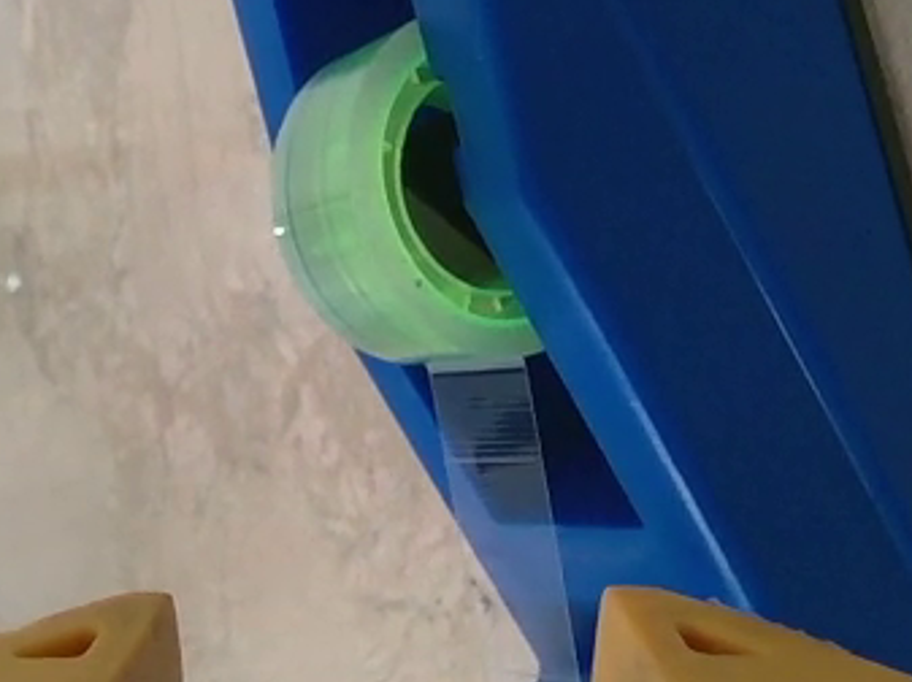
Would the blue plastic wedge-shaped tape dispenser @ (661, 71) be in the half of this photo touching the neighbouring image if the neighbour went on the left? no
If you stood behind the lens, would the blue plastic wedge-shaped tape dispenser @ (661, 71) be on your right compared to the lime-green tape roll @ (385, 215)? yes
